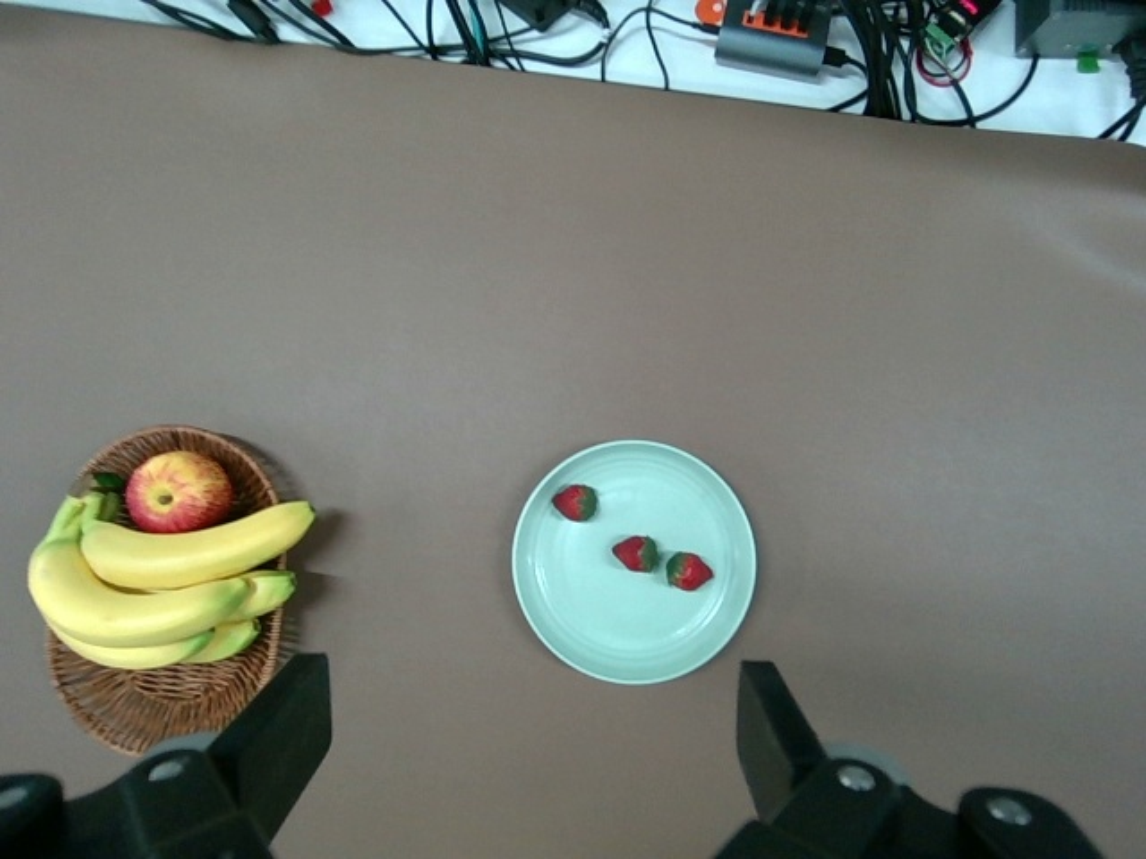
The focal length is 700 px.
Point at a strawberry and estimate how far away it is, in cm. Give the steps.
Location: (686, 568)
Edges: (667, 571), (711, 571)
Apparent size = 711 - 667 = 44 px
Real size ~ 3.7 cm
Distance from the camera = focal length * real size / apparent size = 700 * 3.7 / 44 = 58.9 cm
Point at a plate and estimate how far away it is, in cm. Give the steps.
Location: (627, 627)
Edges: (513, 561), (754, 561)
Apparent size = 754 - 513 = 241 px
Real size ~ 19.9 cm
Distance from the camera = focal length * real size / apparent size = 700 * 19.9 / 241 = 57.8 cm
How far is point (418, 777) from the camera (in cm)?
59.2
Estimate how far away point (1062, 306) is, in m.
0.586
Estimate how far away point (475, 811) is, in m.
0.587
